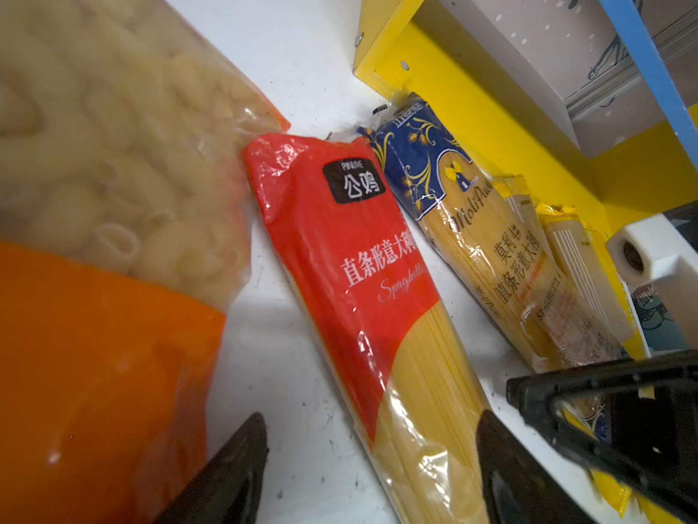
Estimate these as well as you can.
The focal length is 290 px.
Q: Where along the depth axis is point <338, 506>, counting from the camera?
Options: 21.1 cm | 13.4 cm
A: 13.4 cm
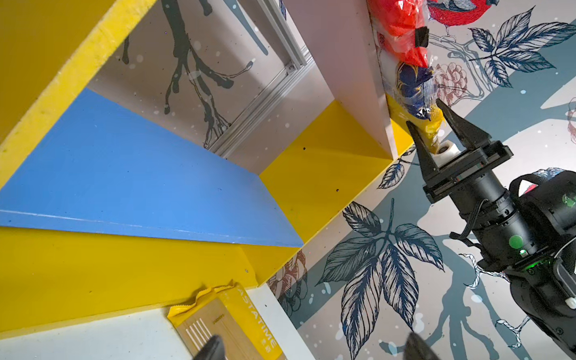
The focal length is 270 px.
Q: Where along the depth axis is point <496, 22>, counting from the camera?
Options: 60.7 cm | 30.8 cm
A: 60.7 cm
